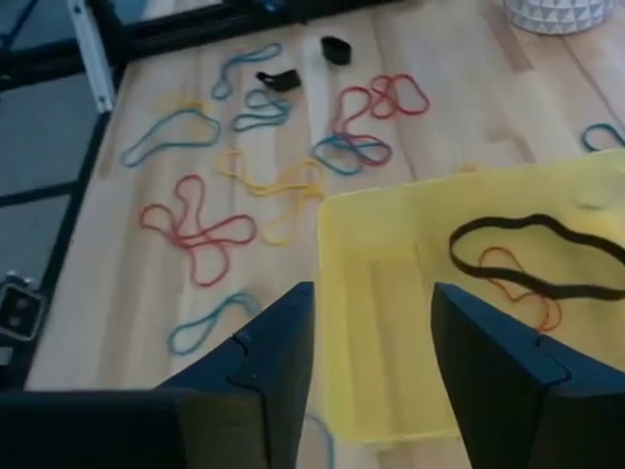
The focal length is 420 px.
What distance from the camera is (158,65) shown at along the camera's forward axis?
0.633 meters

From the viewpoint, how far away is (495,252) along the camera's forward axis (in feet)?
1.151

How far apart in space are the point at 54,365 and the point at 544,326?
421 mm

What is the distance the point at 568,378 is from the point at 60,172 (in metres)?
1.946

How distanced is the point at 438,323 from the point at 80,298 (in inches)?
16.67

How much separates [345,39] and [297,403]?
569mm

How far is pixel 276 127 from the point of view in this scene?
19.78 inches

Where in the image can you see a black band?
[546, 255]

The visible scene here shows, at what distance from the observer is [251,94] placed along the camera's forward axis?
1.795ft

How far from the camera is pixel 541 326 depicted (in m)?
0.309

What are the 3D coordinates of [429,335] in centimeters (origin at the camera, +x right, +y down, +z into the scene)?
(9.3, 8.0, 33.0)

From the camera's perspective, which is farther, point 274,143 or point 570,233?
point 274,143

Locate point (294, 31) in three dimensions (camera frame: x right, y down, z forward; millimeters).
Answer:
(-24, -290, 606)

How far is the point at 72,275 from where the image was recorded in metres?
0.450

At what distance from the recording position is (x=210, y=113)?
544mm

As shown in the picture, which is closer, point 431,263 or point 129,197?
point 431,263

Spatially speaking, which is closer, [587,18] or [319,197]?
[319,197]

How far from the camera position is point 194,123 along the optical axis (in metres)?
0.541
